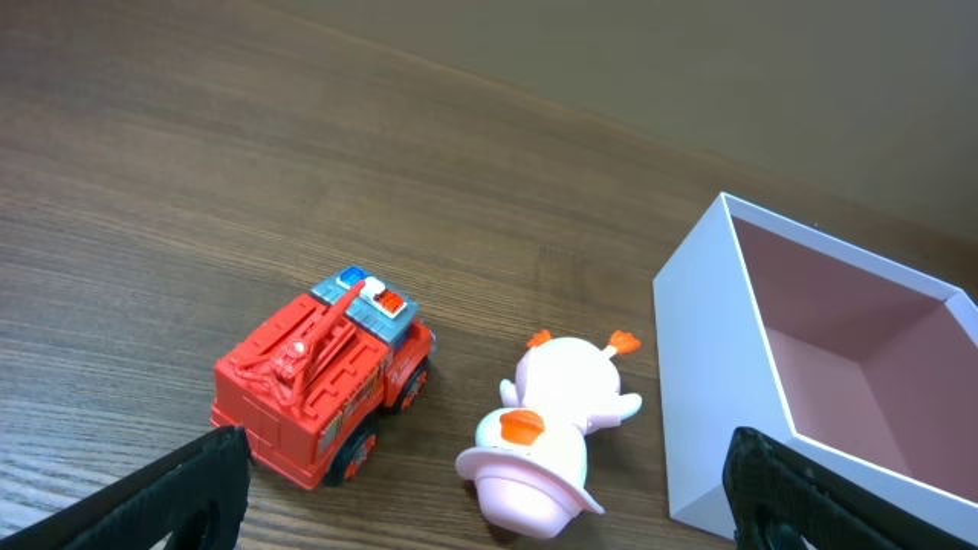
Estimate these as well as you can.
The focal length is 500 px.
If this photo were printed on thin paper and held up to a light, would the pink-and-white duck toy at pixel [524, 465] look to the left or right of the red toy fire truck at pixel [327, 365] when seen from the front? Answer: right
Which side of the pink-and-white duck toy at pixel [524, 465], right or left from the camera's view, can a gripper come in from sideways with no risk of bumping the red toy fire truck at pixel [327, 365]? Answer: right
